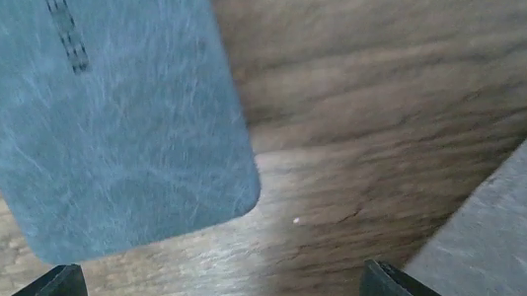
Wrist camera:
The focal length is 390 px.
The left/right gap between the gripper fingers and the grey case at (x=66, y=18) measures 3.6 centimetres to the left.
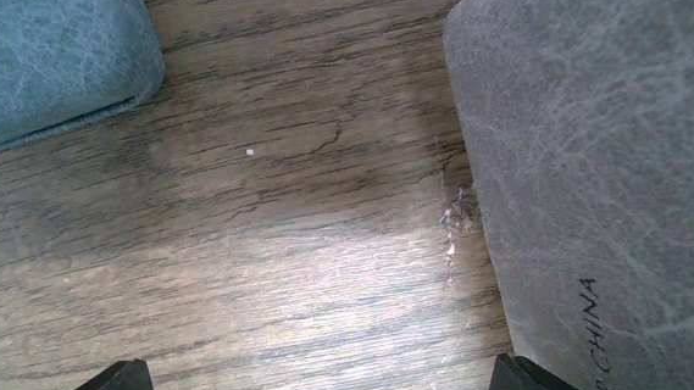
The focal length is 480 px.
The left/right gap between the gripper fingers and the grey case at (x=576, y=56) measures 3.7 centimetres to the right.
